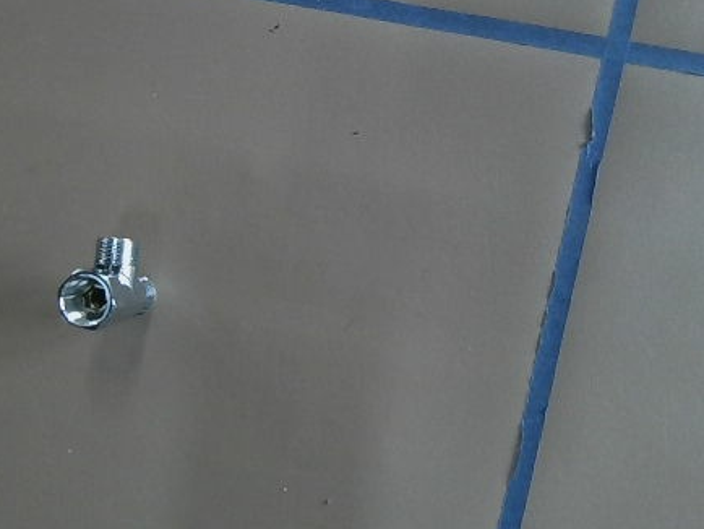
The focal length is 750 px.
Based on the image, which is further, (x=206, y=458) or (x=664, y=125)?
(x=206, y=458)

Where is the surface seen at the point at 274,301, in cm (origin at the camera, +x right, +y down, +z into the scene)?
(-3.7, 1.8, 36.3)

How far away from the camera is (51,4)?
1.216 feet

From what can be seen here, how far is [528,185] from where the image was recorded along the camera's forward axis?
1.153 feet

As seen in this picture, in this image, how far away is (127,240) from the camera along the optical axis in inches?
13.45

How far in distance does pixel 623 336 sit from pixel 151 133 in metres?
0.245

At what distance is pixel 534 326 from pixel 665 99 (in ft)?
0.393

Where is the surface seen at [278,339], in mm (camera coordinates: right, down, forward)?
(-36, 37, 363)

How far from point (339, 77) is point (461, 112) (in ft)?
0.199

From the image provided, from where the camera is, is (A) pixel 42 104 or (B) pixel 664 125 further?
(A) pixel 42 104

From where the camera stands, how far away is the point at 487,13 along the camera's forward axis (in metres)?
0.352

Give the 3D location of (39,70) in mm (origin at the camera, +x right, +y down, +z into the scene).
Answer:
(-158, -98, 372)

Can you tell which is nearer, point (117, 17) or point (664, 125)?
point (664, 125)

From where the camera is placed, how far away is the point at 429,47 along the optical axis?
0.354 m

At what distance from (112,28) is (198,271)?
0.129 metres

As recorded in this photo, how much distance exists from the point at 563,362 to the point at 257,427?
148 millimetres

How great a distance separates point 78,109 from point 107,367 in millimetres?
130

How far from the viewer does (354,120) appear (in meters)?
0.358

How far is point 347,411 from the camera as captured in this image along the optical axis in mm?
361

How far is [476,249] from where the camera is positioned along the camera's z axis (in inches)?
13.94

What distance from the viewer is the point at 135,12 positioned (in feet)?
1.204
